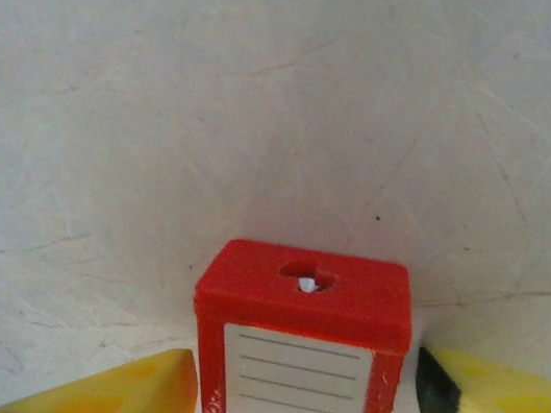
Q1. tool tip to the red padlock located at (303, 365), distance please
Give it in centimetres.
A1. 2.1 centimetres

